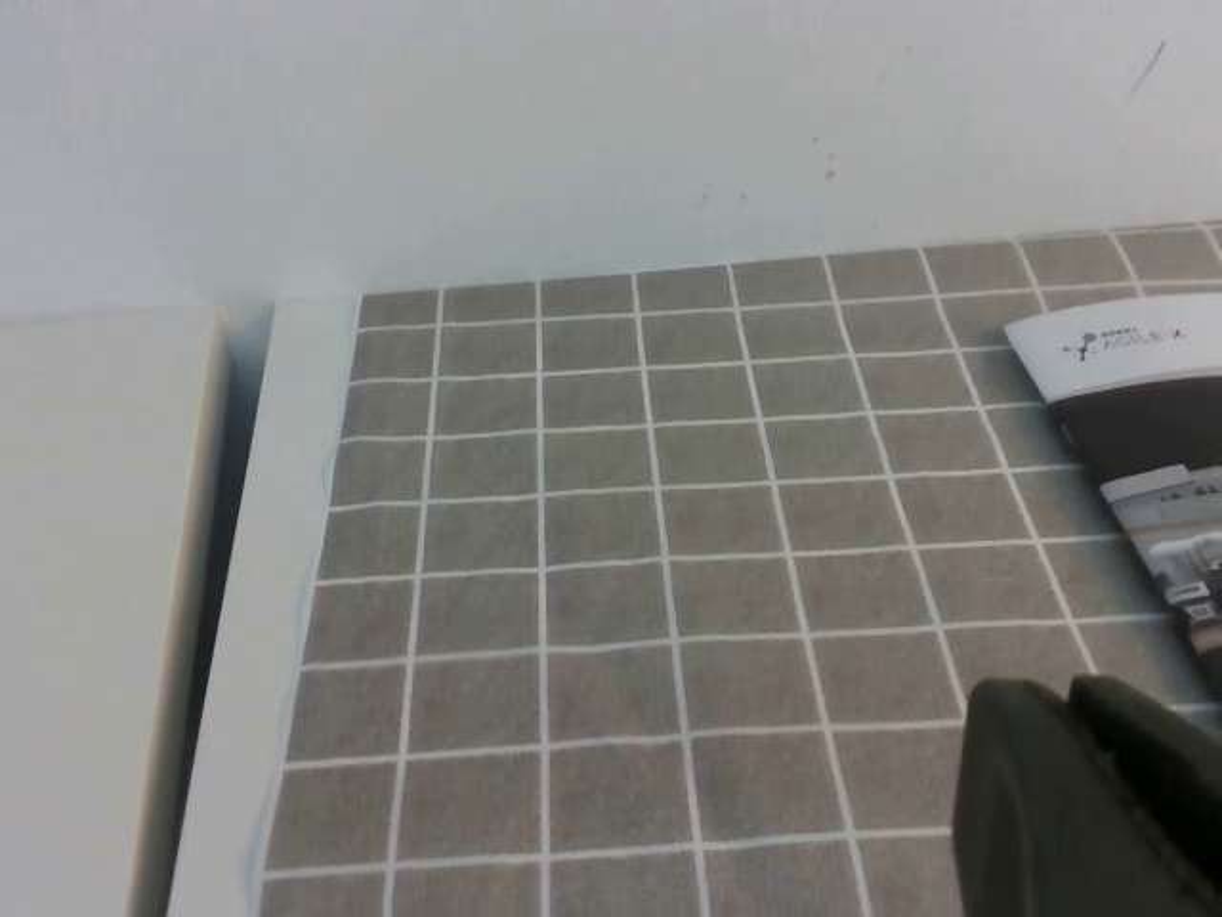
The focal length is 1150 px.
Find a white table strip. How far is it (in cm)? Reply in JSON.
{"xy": [268, 631], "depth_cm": 47.4}
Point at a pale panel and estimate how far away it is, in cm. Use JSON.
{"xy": [96, 612], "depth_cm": 48.5}
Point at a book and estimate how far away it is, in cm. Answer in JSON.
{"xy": [1137, 430], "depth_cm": 52.0}
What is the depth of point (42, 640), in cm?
47.4
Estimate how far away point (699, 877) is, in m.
0.389
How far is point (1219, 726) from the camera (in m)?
0.427
